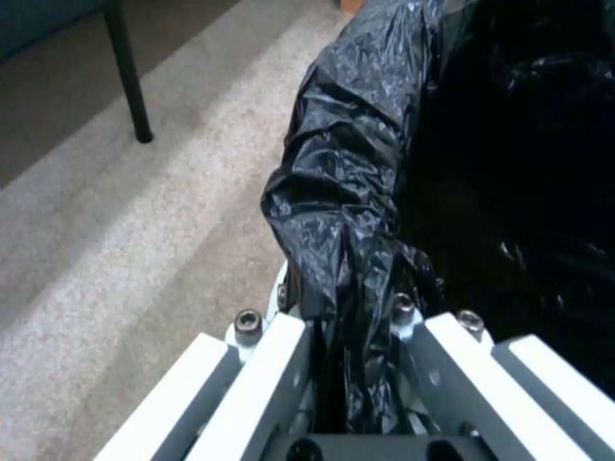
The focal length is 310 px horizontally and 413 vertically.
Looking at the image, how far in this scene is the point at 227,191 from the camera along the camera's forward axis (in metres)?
0.520

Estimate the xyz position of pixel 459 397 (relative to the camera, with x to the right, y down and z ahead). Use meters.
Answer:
(0.036, 0.030, 0.072)

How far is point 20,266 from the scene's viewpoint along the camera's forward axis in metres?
0.404

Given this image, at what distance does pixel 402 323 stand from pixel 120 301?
1.354 feet

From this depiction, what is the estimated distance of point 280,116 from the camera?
2.087ft

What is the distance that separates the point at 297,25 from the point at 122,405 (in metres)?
0.751

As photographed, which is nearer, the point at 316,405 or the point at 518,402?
the point at 518,402

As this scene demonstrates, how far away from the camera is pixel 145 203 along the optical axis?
19.08 inches

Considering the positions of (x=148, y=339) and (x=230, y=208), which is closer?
(x=148, y=339)

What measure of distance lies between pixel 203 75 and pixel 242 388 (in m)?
0.684

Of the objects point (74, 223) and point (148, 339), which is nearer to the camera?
point (148, 339)

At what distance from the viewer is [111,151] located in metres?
0.524

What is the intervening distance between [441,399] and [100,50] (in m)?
0.800

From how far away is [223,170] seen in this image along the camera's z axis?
0.543m

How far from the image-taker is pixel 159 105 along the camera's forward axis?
598 mm

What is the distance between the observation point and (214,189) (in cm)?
51.9

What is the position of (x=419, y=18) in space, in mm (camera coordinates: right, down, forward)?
(56, -77, 153)
